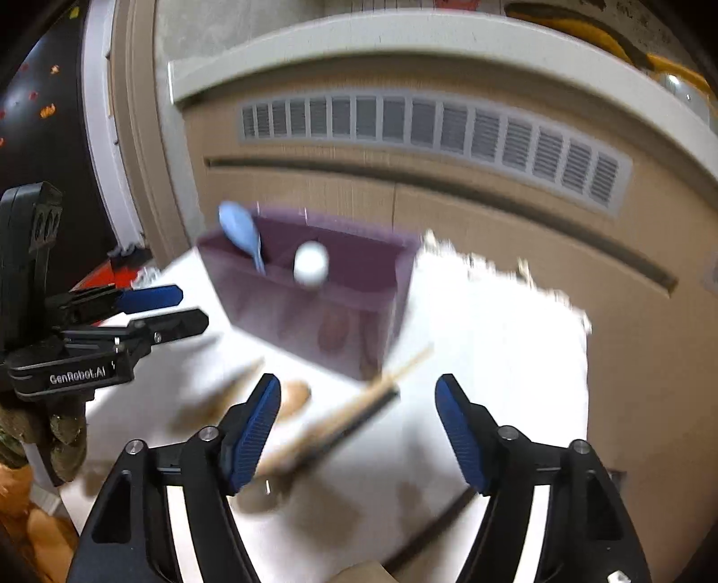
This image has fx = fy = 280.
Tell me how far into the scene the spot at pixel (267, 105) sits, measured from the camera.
~33.4 centimetres
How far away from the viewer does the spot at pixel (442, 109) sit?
~24.5 centimetres
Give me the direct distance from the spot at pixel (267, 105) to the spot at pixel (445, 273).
~37.3 centimetres
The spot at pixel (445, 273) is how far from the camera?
~34.5 centimetres
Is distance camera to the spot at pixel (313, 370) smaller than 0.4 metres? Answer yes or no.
Yes
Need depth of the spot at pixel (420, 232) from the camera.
~36.9 centimetres
